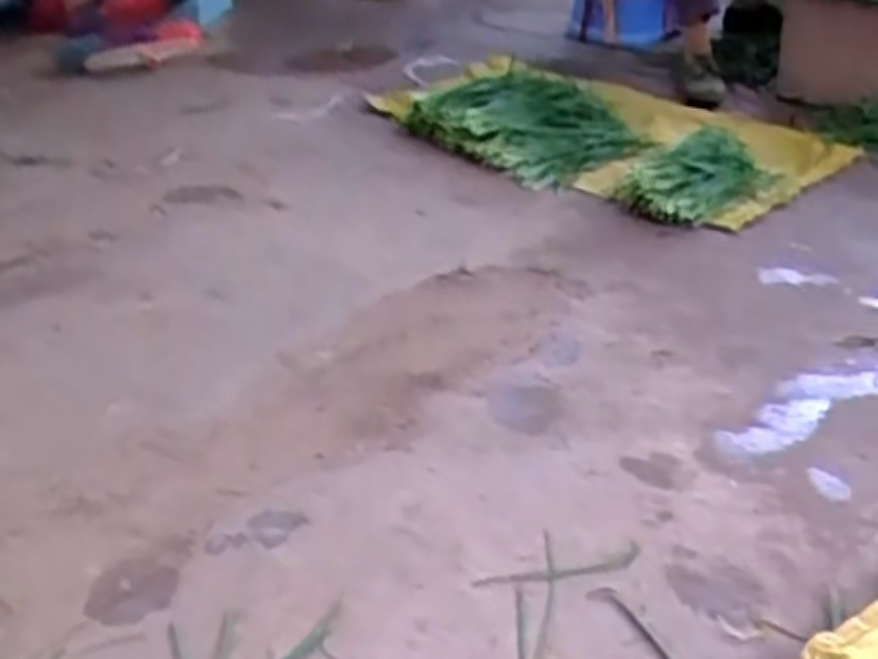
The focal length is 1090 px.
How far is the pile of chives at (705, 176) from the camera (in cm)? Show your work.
Opposite edges: (630, 208), (748, 148)
Actual size ≈ 23.5 cm
Size in pixels = √((748 − 630)² + (208 − 148)²) = 132 px
Distance = focal length × actual size / size in pixels = 1090 × 23.5 / 132 = 194.1 cm
